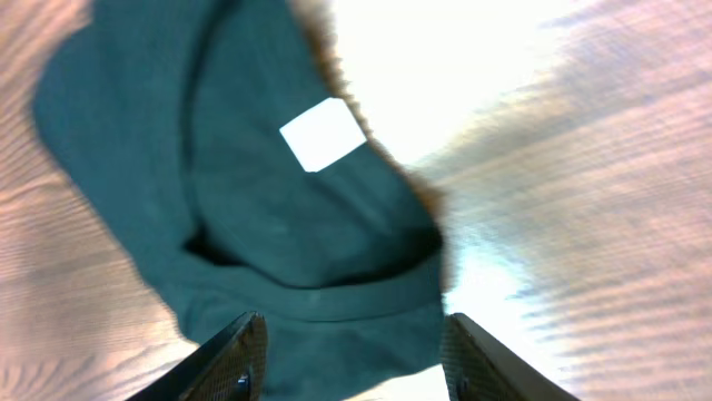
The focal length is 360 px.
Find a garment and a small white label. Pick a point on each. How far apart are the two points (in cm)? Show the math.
Garment: at (176, 84), depth ≈ 23.3 cm
Small white label: at (323, 134), depth ≈ 20.8 cm
Difference in the image plane ≈ 10.4 cm
Depth difference = 23.3 − 20.8 = 2.5 cm
Straight-line distance = √(difference in the image plane² + depth difference²) = √(10.4² + 2.5²) = 10.7 cm
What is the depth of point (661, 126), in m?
0.169
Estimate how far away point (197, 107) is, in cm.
23.8
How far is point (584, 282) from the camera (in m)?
0.195
